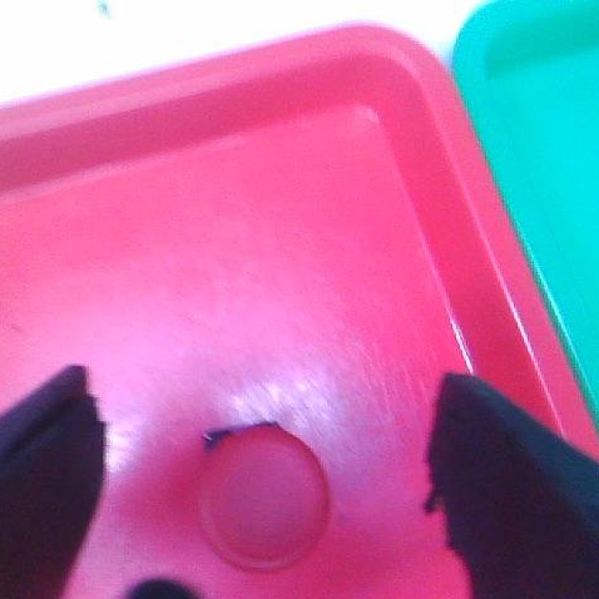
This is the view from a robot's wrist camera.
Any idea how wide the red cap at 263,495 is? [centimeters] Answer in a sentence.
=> The red cap at 263,495 has a width of 3.7 cm.
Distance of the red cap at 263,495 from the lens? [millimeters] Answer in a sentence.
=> The camera sees the red cap at 263,495 at a depth of 168 mm.
